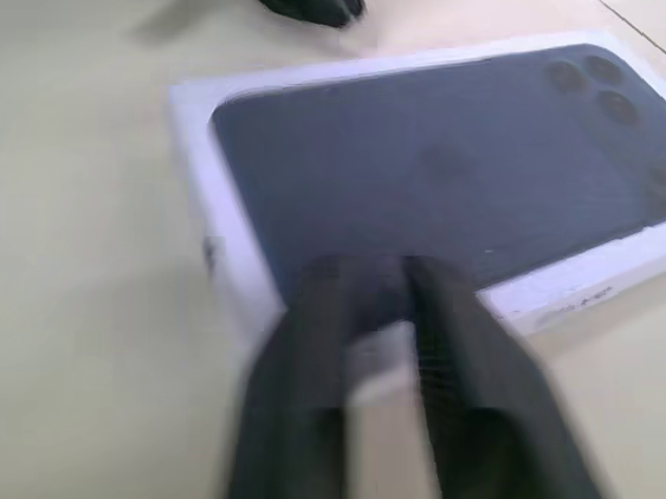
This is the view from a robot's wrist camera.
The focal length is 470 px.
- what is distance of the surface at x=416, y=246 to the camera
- 10.7 centimeters
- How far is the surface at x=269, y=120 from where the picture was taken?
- 12.0 centimeters
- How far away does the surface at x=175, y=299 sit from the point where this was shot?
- 12.1 centimeters
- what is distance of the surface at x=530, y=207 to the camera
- 12.0 centimeters
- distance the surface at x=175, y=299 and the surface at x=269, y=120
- 5.2 centimeters
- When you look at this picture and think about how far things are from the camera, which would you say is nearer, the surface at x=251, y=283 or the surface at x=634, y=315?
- the surface at x=251, y=283
